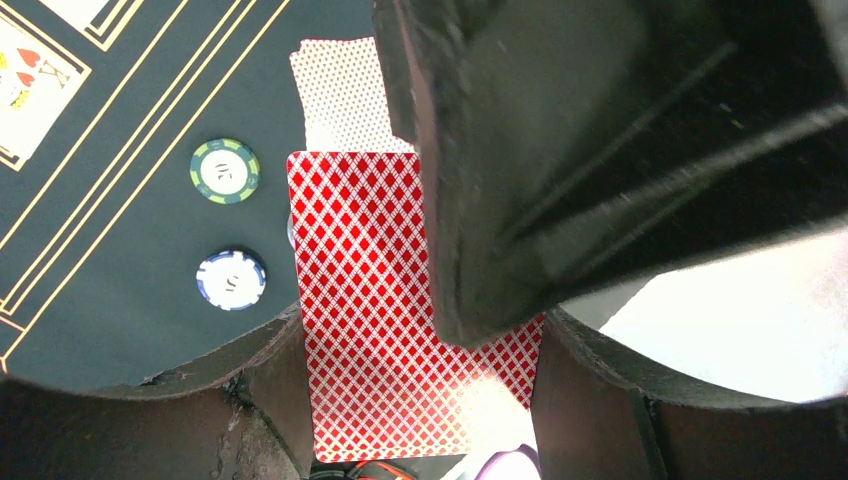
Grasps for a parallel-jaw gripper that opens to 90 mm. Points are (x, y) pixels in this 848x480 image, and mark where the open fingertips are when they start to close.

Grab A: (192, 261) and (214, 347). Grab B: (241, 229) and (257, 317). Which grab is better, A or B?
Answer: B

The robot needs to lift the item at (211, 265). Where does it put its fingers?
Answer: [[188, 249], [275, 299]]

